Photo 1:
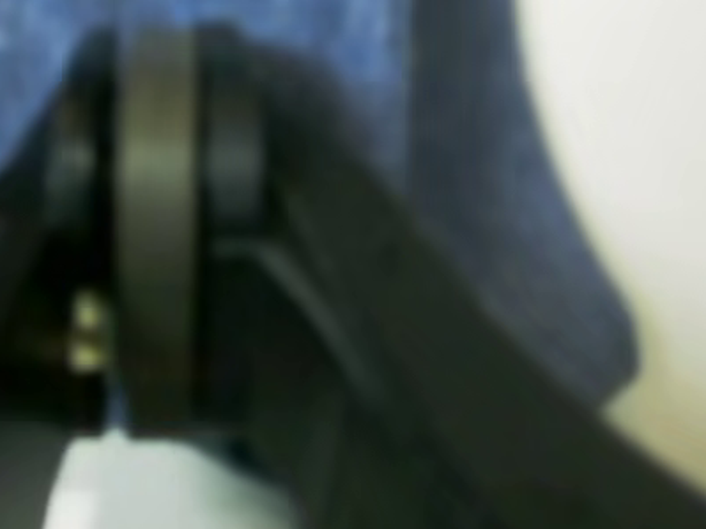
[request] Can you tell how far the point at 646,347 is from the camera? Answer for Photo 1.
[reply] 14.3 cm
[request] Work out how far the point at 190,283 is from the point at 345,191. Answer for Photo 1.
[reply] 1.7 cm
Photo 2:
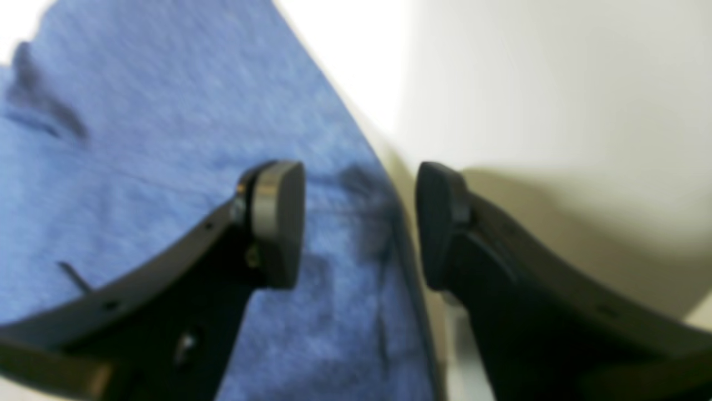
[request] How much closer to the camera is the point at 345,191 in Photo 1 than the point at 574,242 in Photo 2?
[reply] 3.8 cm
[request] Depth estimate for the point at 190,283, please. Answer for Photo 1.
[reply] 9.1 cm
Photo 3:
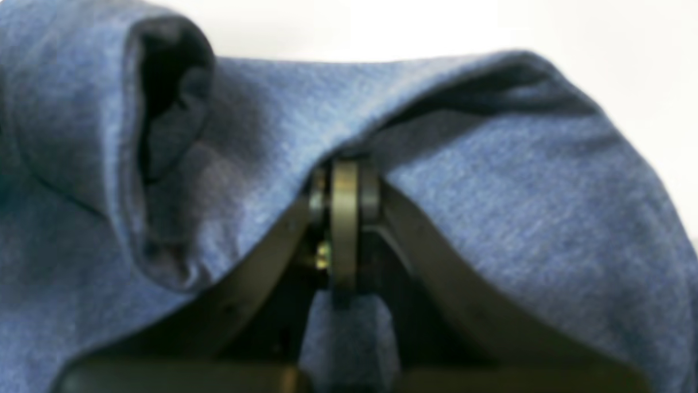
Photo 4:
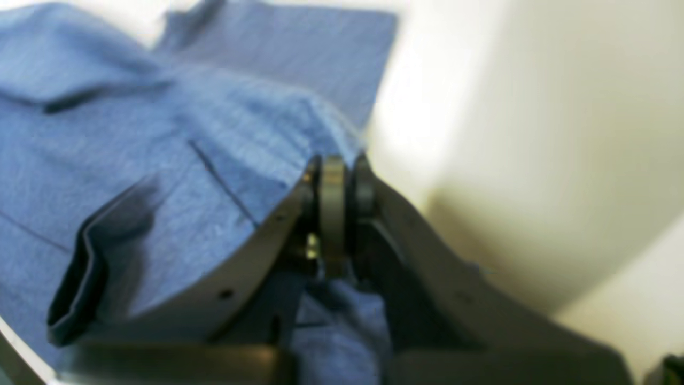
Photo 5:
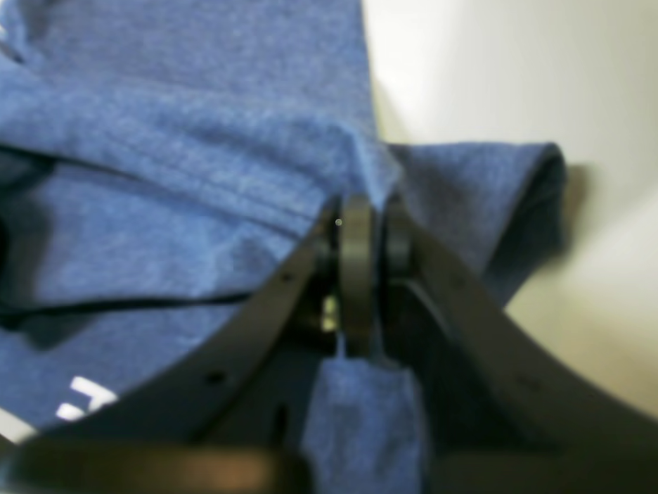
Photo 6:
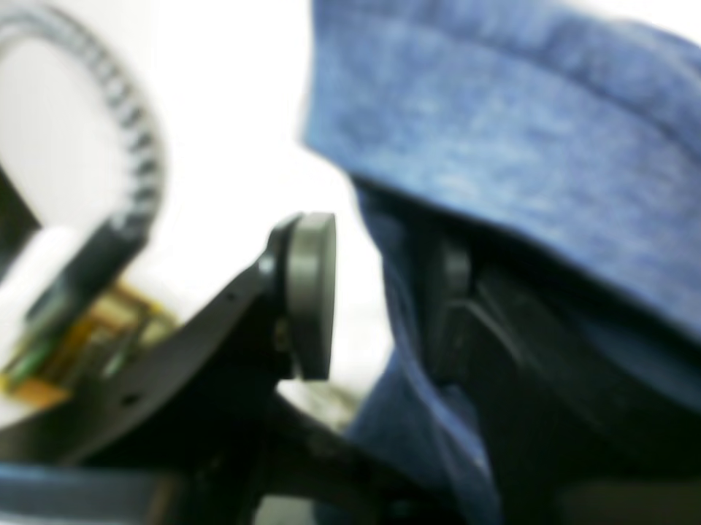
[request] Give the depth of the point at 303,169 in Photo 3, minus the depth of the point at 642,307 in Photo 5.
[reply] -2.6 cm
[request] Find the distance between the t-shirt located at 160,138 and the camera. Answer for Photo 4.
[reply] 21.4 cm
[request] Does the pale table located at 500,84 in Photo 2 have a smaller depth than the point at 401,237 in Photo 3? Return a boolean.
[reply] false
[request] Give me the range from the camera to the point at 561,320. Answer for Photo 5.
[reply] 13.9 cm
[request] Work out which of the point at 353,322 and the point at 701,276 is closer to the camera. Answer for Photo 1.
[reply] the point at 353,322
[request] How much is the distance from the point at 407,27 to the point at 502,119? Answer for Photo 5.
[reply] 5.3 cm
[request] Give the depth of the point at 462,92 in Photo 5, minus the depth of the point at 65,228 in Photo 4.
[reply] -7.6 cm
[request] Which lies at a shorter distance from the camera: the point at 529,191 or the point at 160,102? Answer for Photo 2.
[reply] the point at 529,191
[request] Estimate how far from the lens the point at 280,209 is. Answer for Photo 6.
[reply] 20.2 cm
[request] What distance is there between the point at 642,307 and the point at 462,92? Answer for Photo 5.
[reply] 10.4 cm
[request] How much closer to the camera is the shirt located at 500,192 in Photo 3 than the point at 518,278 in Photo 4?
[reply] 6.7 cm
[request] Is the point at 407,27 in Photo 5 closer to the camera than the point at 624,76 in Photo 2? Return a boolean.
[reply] false
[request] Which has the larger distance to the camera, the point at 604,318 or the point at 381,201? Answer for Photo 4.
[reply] the point at 604,318
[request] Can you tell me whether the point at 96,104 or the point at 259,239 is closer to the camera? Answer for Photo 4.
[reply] the point at 259,239
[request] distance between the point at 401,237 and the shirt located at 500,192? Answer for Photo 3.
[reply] 5.2 cm
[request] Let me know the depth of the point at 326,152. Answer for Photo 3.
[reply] 10.1 cm
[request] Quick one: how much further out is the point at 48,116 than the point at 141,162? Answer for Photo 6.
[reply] 5.5 cm
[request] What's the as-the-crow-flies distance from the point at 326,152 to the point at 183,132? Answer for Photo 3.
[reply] 5.1 cm
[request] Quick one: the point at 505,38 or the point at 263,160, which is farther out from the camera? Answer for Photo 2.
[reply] the point at 263,160
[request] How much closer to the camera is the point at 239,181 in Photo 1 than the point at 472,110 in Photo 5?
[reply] 5.4 cm
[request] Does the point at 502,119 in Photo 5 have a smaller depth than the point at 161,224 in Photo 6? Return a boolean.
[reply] true
